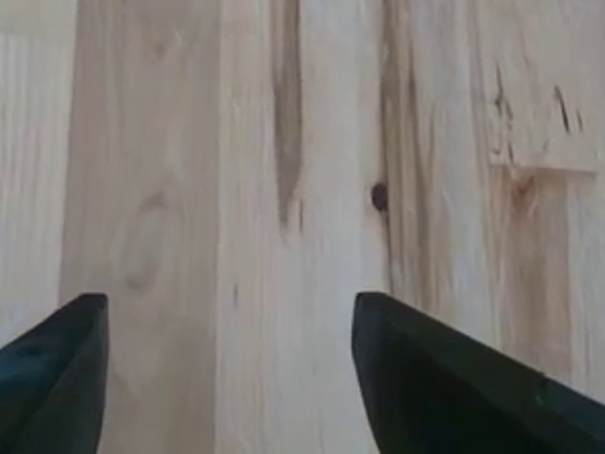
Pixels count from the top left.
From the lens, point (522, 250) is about 22.8 cm away.
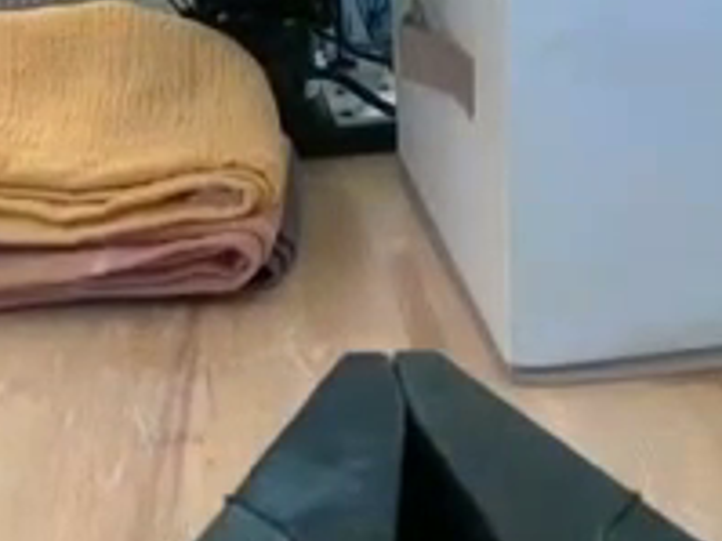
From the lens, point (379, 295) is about 55.7 cm away.
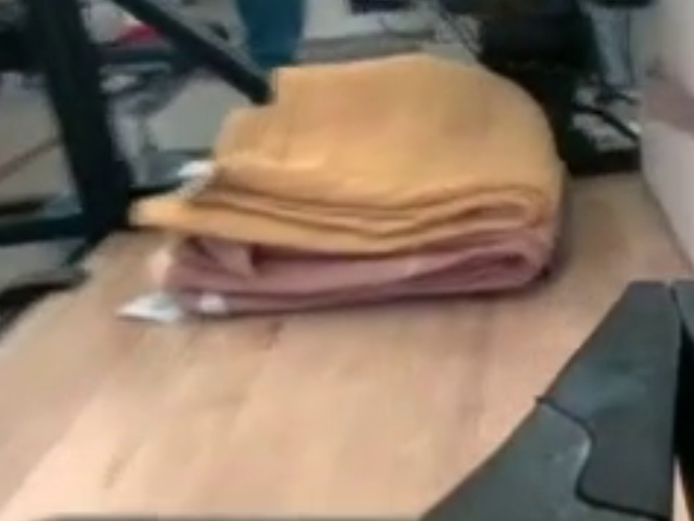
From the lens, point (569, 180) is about 74.8 cm away.
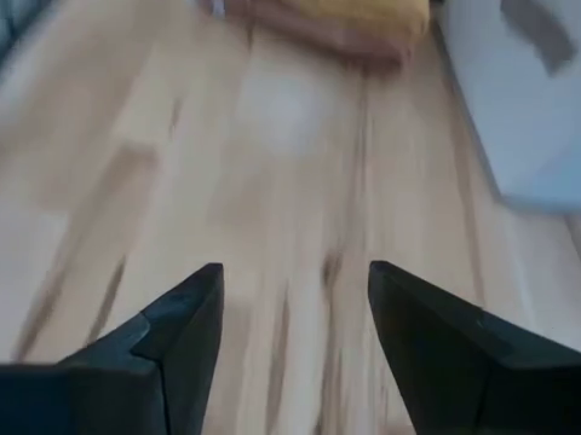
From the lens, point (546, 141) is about 35.0 cm away.
